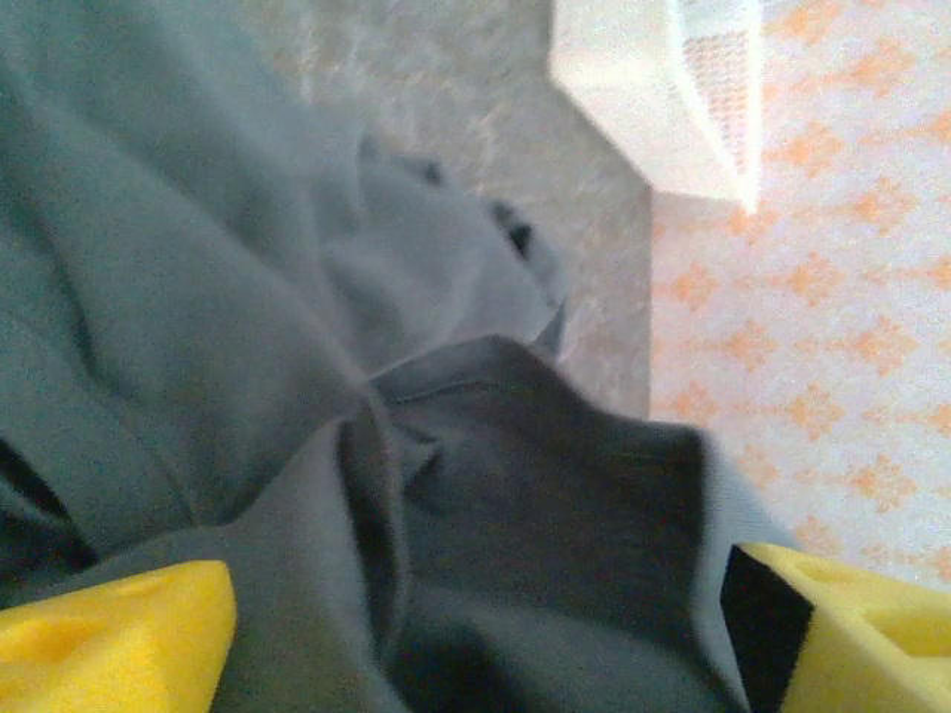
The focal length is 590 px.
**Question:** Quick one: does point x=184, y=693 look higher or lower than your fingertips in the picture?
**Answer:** Lower

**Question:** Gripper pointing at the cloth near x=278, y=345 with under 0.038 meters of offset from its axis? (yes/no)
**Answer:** No

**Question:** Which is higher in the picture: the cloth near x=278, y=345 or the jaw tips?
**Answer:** The cloth near x=278, y=345

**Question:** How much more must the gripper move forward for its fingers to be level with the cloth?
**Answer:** 0.091 meters

